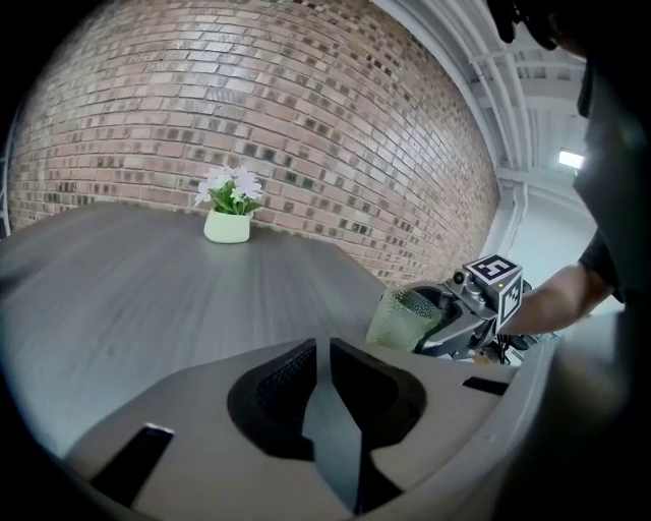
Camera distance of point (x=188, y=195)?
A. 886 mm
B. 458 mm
B
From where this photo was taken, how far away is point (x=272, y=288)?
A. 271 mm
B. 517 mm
A
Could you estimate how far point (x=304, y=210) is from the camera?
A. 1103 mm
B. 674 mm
B
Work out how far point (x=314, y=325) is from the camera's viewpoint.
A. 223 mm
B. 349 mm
A
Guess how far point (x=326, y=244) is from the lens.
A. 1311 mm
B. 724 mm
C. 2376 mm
B
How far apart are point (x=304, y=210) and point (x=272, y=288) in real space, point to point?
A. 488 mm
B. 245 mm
A
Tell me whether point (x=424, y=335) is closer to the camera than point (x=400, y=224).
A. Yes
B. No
A
